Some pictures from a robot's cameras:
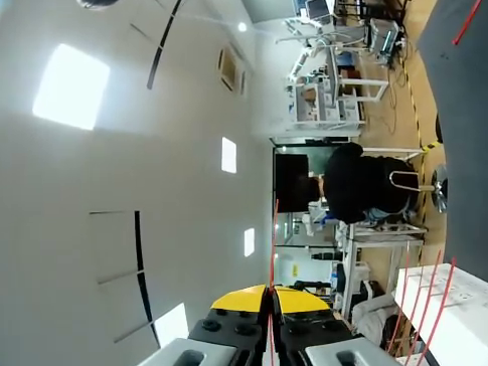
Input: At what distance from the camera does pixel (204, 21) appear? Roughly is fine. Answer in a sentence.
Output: Judging by eye, pixel (204, 21) is 9 ft from the camera.
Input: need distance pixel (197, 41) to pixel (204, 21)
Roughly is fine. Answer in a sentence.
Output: The distance from pixel (197, 41) to pixel (204, 21) is 2 ft.
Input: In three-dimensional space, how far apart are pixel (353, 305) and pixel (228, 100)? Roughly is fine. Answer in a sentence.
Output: The 3D distance between pixel (353, 305) and pixel (228, 100) comes to 13 ft.
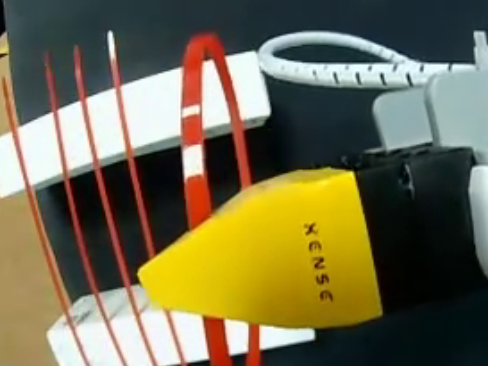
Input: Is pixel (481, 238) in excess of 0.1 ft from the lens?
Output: Yes
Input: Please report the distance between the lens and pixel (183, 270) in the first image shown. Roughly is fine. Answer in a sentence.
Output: In camera coordinates, pixel (183, 270) in the first image shown has a depth of 8 ft.
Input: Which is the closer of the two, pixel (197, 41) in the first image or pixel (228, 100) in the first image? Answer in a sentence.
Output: When pixel (197, 41) in the first image and pixel (228, 100) in the first image are compared by distance to the camera, the closer is pixel (197, 41) in the first image.
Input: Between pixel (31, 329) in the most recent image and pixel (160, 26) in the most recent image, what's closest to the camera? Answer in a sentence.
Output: Between pixel (31, 329) in the most recent image and pixel (160, 26) in the most recent image, the one that comes first in depth is pixel (160, 26) in the most recent image.
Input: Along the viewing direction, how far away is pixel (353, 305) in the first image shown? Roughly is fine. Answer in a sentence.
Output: Pixel (353, 305) in the first image shown is at a depth of 8 ft.
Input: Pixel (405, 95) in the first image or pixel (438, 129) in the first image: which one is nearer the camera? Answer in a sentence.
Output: Comparing how far pixel (405, 95) in the first image and pixel (438, 129) in the first image are from the camera, the nearer is pixel (438, 129) in the first image.
